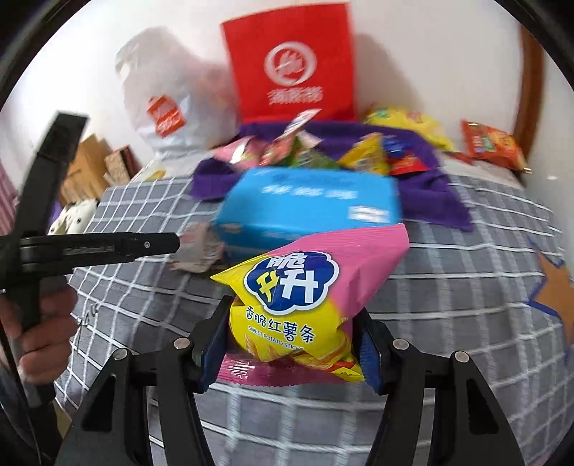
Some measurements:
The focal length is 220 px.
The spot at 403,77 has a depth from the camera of 13.0 inches.
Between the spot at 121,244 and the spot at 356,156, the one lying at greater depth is the spot at 356,156.
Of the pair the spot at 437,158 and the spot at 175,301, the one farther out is the spot at 437,158.
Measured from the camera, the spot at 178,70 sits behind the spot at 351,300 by 7.8 inches.
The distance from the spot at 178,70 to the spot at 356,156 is 14.4 inches.
